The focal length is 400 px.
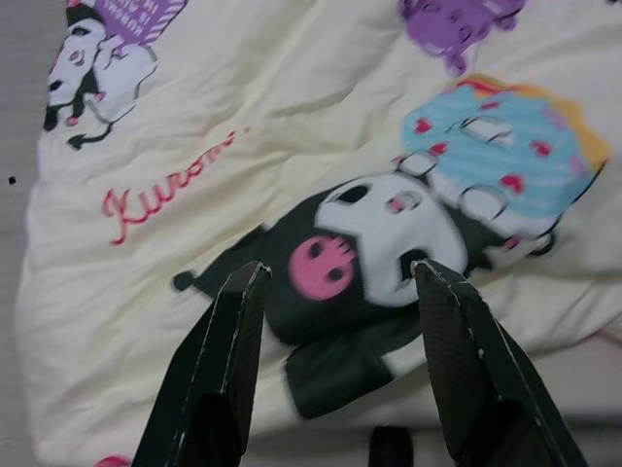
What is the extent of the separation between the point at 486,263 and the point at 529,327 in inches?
2.59

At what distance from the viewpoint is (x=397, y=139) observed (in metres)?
0.305

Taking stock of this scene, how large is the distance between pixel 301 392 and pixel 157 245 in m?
0.156

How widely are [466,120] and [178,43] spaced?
10.41 inches

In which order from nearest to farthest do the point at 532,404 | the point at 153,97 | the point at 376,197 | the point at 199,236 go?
1. the point at 532,404
2. the point at 376,197
3. the point at 199,236
4. the point at 153,97

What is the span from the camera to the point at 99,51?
38.7 centimetres

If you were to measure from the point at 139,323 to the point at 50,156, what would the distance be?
0.187m

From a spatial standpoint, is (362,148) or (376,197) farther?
(362,148)

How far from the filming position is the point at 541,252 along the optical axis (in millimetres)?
251

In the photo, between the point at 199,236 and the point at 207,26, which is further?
the point at 207,26

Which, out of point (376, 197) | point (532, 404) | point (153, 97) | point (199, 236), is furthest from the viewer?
point (153, 97)

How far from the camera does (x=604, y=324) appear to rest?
0.288 metres

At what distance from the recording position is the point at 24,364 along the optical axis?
0.299m

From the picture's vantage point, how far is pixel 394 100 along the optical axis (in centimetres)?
33.1

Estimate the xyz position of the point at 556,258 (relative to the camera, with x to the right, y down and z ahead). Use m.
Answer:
(0.157, 0.016, 0.258)

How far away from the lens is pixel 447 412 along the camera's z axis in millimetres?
87

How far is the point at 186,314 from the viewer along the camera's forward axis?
10.77 inches

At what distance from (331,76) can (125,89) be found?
18.7cm

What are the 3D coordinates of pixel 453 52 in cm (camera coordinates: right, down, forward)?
(11.9, -15.5, 33.8)

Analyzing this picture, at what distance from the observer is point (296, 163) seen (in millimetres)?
321

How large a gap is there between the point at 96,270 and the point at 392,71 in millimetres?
292

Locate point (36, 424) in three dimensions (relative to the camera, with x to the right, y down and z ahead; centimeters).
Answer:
(-19.8, 13.6, 28.5)
